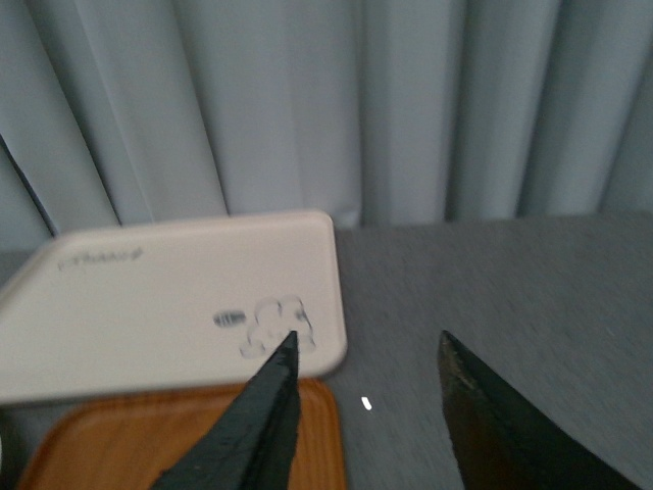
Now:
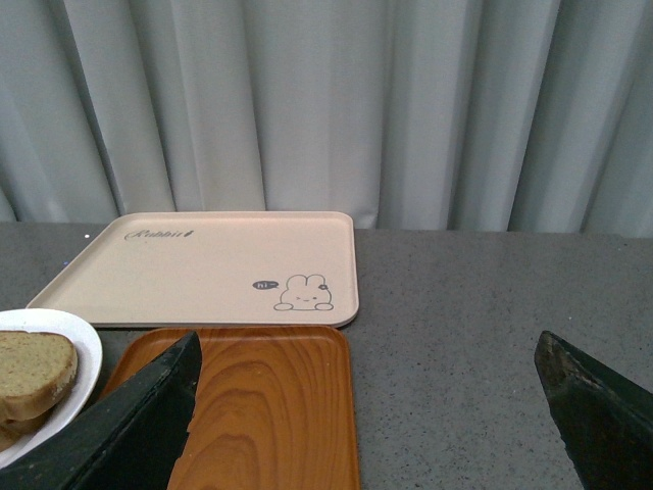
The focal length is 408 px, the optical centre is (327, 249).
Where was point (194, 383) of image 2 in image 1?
on the gripper
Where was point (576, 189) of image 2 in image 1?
[596, 162]
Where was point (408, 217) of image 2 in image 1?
[398, 211]
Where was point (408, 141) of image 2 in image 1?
[392, 120]
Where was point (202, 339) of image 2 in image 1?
[148, 410]
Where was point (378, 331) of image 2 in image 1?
[373, 375]
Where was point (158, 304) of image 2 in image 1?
[94, 360]
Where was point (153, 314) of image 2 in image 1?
[87, 376]
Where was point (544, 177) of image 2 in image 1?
[556, 150]
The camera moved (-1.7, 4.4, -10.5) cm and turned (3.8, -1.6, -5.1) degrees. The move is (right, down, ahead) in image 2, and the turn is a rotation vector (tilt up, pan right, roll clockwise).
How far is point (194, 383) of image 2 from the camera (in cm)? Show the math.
In image 1: it moves with the camera, so can't triangulate
Depth ≈ 9.5 cm
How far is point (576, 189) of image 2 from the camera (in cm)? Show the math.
In image 1: (596, 162)
Lens distortion: small
With the camera's turn undone = (596, 162) rotated by (-3.8, 1.6, 5.1) degrees = (615, 213)
Disparity in x = 615 - 576 = 39 px
Pixels from centre = 615 - 327 = 288 px
Depth = (focal length * move right - pixels from centre * move ahead) / disparity = (408 * (-1.7) - 288 * (-10.5)) / 39 = (-693.6 - (-3024)) / 39 = 2330.4 / 39 = 59.8 cm
